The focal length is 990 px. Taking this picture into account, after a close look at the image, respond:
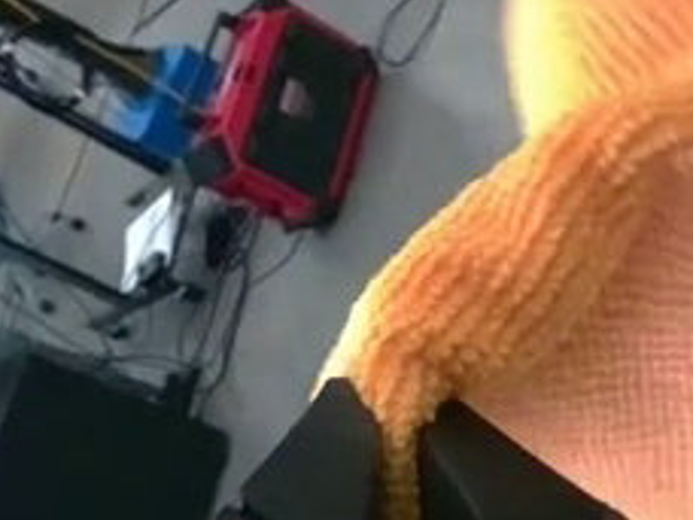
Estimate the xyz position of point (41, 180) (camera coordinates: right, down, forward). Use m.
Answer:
(-1.407, -0.363, 4.455)

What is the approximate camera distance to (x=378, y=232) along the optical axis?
7.678ft

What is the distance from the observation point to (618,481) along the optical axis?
118 mm

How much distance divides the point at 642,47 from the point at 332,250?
2371mm

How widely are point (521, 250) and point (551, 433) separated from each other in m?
0.023

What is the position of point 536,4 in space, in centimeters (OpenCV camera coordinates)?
(2.2, -3.0, 11.7)

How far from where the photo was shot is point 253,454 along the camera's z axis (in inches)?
93.33

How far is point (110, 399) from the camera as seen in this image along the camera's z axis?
91.03 inches

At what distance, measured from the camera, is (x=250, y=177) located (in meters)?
2.385

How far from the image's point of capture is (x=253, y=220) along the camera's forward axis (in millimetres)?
2921

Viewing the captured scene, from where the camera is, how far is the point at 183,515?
235.2 cm

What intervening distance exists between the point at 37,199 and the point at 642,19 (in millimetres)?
4554

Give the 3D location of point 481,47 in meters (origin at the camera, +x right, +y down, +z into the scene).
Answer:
(0.311, -0.495, 2.302)

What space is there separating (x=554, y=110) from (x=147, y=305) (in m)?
3.183

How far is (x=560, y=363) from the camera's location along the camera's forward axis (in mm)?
106

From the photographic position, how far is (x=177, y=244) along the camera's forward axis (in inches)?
118.58
